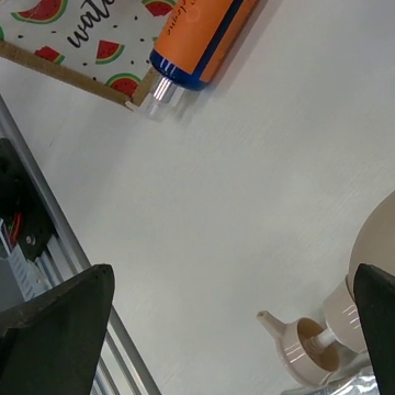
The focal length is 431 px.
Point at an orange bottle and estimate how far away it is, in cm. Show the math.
Pixel: (216, 11)
Edge pixels: (173, 9), (231, 42)
Apparent size = √((231 - 173)² + (42 - 9)²) = 67 px
True size ≈ 5.6 cm
Distance = focal length · true size / apparent size = 431 · 5.6 / 67 = 36.0 cm
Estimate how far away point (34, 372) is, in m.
0.094
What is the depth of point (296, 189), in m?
0.339
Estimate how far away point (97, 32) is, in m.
0.368
